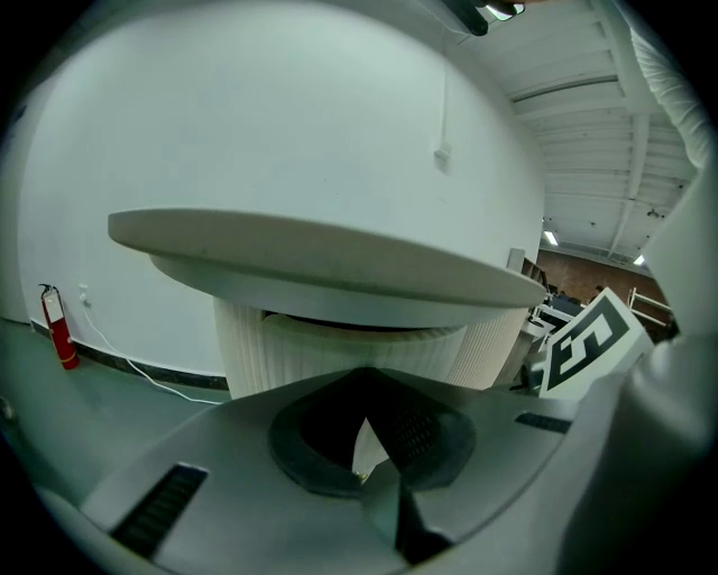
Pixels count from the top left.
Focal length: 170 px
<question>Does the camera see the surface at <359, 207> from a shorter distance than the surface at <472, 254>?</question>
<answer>Yes.</answer>
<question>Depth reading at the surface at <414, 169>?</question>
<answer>675 mm.</answer>
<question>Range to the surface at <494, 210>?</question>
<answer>954 mm.</answer>
